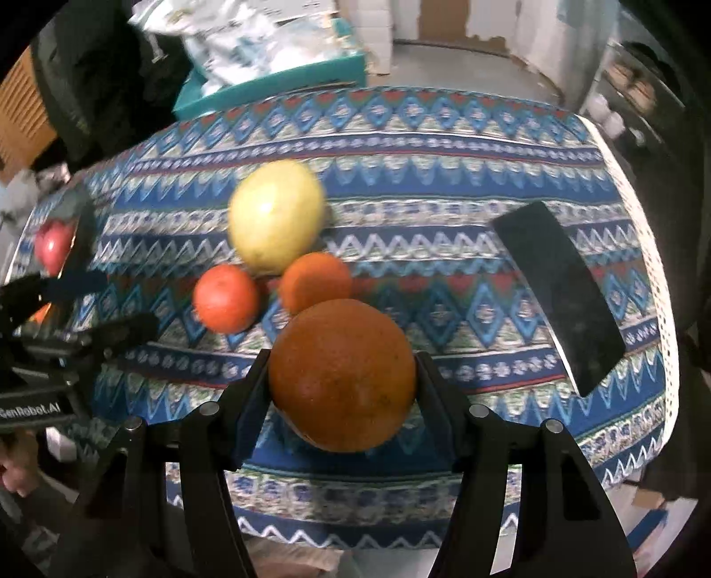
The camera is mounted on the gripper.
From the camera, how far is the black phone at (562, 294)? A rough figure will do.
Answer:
16 cm
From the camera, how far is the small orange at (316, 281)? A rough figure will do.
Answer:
15 cm
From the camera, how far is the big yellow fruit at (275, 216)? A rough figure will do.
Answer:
16 cm
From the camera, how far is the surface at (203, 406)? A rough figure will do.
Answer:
7 cm
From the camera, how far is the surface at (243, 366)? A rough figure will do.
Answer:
18 cm
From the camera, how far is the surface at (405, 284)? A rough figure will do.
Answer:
19 cm
